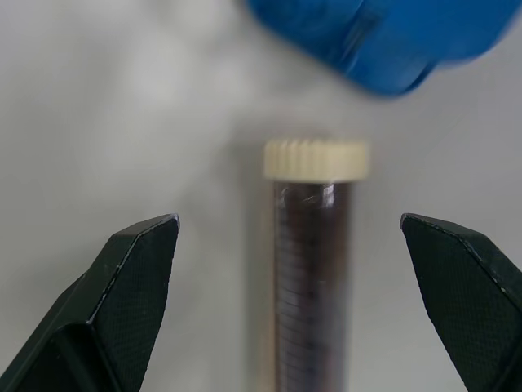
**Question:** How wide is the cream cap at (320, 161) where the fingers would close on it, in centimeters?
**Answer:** 1.5 cm

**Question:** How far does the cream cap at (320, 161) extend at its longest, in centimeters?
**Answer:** 3.9 cm

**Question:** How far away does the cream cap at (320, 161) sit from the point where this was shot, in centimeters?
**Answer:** 10.9 cm

